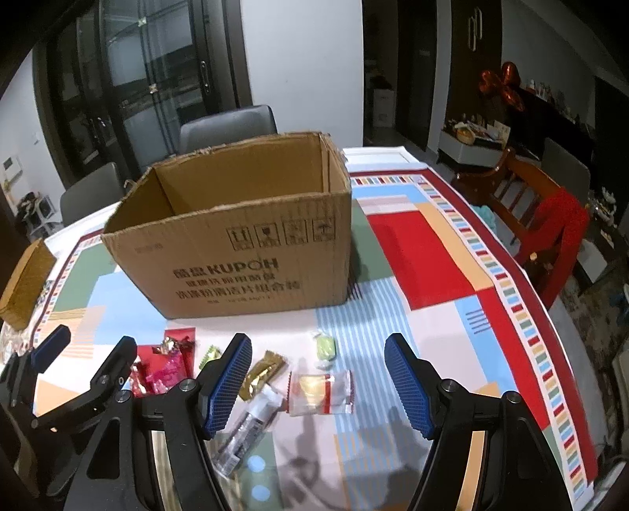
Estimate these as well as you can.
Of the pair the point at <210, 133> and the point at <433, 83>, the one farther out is the point at <433, 83>.
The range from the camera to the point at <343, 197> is 0.161 metres.
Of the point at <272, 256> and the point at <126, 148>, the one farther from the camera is the point at <126, 148>.
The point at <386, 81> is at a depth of 2.513 metres.
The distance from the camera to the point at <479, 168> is 1.852 metres.
